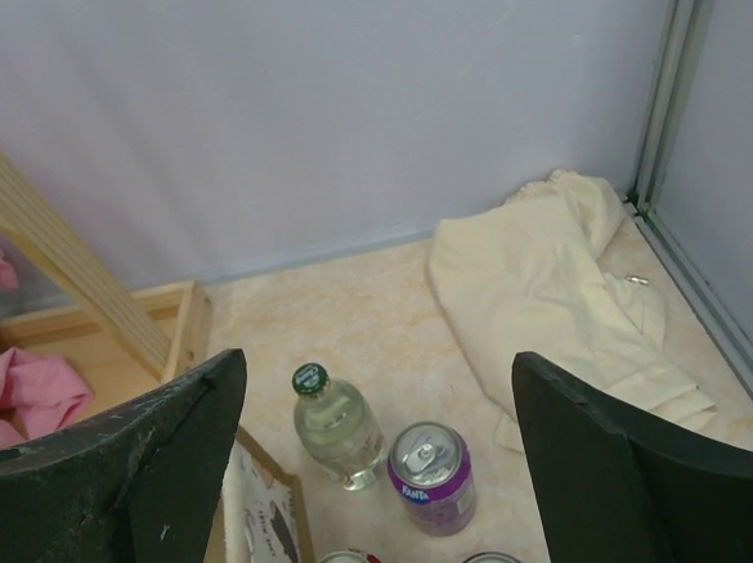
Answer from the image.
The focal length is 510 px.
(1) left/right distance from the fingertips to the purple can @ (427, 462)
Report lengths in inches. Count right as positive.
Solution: 1.2
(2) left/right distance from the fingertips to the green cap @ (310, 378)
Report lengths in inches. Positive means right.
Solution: -2.2
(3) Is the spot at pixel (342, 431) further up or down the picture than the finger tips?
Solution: down
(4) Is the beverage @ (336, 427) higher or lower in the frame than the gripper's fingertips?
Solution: lower
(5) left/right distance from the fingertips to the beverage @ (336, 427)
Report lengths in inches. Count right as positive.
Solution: -1.6
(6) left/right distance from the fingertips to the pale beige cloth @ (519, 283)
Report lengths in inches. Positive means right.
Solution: 5.6
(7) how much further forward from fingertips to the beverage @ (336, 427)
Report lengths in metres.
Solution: 0.097
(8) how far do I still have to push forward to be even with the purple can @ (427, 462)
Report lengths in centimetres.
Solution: 6.5
